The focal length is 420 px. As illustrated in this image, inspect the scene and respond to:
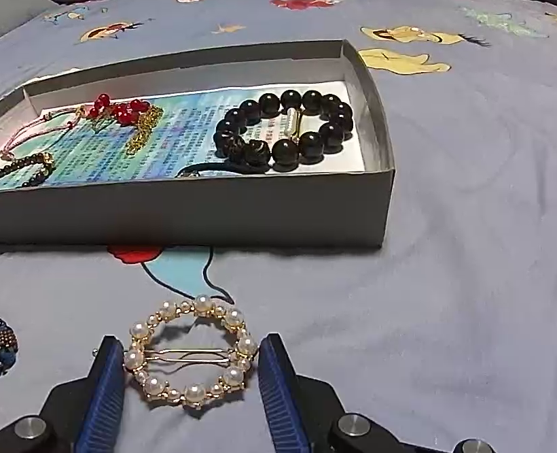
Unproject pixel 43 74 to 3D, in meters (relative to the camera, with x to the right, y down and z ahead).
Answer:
(-0.293, -0.204, 0.454)

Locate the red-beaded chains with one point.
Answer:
[123, 115]

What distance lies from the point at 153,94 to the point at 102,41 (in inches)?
13.28

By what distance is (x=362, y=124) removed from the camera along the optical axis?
9.11 inches

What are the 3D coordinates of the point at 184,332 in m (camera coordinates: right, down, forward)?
(-0.031, 0.036, 0.136)

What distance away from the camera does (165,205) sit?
163mm

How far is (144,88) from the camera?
1.063 ft

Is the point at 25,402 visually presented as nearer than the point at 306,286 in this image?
Yes

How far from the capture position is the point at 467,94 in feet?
0.964

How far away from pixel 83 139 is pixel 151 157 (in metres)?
0.076

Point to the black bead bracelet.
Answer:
(286, 130)

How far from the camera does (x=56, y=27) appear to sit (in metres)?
0.715

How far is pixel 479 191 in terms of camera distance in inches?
7.57

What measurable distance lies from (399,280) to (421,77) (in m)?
0.237

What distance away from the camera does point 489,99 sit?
11.28 inches

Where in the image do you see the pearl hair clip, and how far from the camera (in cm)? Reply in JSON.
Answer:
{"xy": [190, 354], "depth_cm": 12.8}

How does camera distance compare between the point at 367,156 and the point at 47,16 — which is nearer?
the point at 367,156

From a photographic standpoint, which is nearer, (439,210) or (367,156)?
(439,210)

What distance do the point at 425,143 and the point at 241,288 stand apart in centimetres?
14.8

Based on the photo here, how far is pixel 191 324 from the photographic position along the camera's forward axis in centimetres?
13.8
